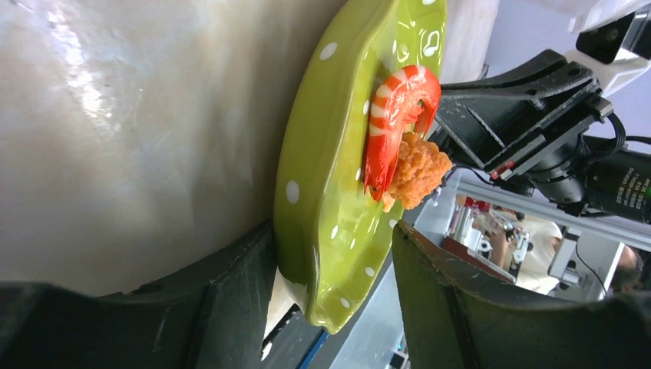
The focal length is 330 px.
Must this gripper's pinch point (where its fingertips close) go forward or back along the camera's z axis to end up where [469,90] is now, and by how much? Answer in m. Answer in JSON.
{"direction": "forward", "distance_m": 0.105}

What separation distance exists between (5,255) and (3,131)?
0.026 m

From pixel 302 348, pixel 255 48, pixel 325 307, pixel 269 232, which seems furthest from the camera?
pixel 302 348

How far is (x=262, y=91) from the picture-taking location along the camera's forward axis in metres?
0.120

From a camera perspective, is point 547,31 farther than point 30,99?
Yes

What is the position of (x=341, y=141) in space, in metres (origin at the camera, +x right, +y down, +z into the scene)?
(0.003, -0.014, 0.109)

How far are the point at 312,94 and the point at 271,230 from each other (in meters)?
0.057

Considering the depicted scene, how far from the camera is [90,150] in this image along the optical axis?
75mm

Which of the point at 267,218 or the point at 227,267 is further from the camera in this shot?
the point at 267,218

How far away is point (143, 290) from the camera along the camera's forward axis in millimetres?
73

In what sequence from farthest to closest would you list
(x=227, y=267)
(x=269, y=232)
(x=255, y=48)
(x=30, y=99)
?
(x=269, y=232)
(x=255, y=48)
(x=227, y=267)
(x=30, y=99)

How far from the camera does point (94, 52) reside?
0.070m

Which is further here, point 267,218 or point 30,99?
point 267,218

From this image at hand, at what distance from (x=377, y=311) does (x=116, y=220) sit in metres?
0.357

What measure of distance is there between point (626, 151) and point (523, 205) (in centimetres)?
51.7

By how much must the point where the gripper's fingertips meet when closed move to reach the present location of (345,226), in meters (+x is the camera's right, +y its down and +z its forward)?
(0.007, 0.000, 0.001)

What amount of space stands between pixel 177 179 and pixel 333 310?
0.336ft

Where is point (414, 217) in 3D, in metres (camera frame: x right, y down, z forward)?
(0.114, 0.044, 0.452)

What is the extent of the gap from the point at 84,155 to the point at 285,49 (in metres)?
0.077

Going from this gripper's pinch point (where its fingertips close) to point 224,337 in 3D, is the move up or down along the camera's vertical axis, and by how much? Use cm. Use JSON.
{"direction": "down", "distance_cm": 1.9}

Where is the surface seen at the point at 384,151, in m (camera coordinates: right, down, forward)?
(0.023, -0.014, 0.140)

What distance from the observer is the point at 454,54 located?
37.5 centimetres

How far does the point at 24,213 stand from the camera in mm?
68

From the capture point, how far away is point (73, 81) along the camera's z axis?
0.068 metres

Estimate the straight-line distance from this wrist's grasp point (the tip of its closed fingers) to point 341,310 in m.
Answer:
0.048

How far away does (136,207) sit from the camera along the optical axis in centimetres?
9.0

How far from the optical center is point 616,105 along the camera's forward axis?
604 mm
